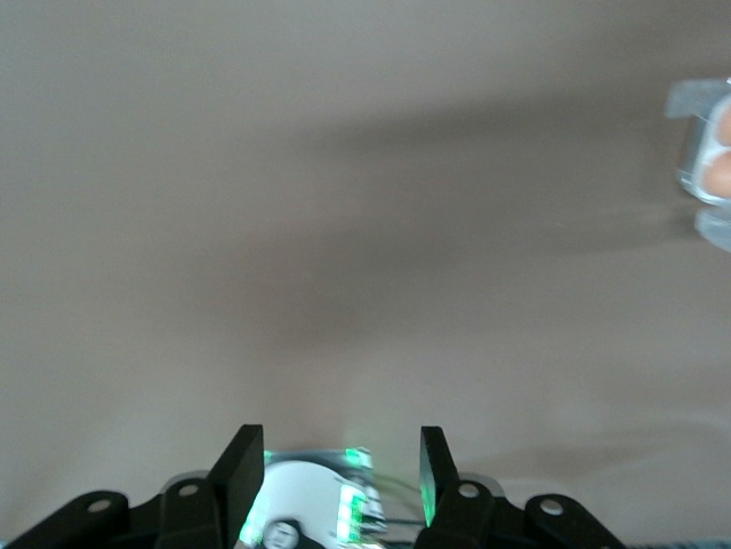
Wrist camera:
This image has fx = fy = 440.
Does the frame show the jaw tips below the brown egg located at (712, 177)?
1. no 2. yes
2
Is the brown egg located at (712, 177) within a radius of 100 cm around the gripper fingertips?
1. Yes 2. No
1
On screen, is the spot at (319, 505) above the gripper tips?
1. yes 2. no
2
